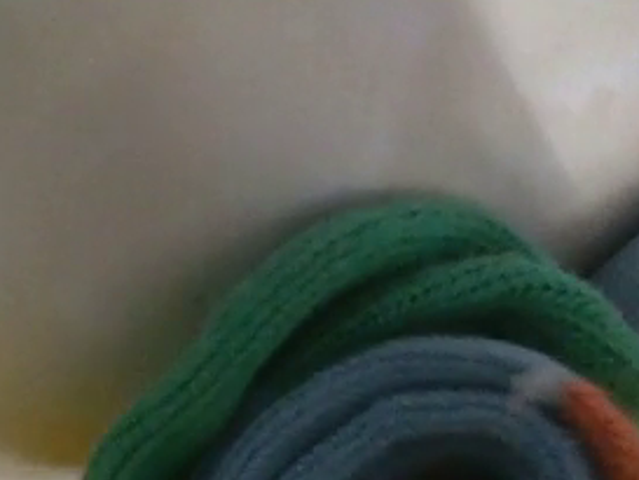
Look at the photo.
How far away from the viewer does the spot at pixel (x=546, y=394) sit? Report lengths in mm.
72 mm
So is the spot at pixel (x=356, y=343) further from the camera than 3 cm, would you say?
yes
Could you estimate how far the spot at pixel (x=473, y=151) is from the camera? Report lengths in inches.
3.2 in
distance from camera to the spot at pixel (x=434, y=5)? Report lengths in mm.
68 mm
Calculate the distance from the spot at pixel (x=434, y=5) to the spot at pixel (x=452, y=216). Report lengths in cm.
2.1 cm
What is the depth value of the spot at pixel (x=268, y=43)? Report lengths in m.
0.063 m
